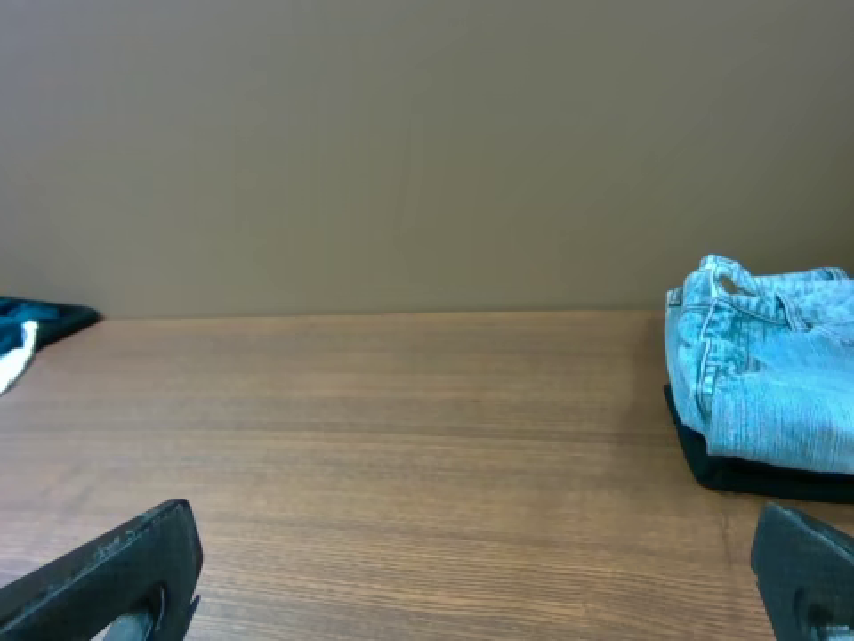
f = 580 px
Give the horizontal offset in the image from the fingertips to the denim.
a: 254 millimetres right
b: 254 millimetres left
a
Is the black garment located at (726, 472) to the gripper's left or to its right?
a: left
b: right
b
How far ahead, along the approach direction, is the denim from the gripper fingers?
a: 311 millimetres
b: 63 millimetres
c: 183 millimetres
d: 107 millimetres
a
How far should the end effector advance along its axis to be level with the black garment located at (726, 472)?
a: 215 millimetres
b: 105 millimetres
a
